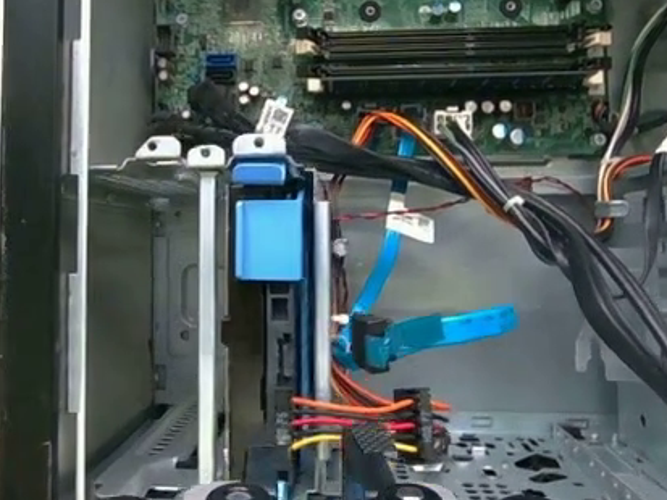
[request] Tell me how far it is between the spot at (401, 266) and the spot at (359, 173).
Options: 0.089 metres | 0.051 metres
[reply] 0.089 metres
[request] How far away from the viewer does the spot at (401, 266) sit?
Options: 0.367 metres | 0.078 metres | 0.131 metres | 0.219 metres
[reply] 0.367 metres
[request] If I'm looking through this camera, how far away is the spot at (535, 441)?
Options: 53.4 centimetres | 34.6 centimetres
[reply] 34.6 centimetres
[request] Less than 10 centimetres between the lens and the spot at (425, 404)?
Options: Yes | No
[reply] No
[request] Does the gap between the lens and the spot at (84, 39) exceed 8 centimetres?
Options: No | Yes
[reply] Yes
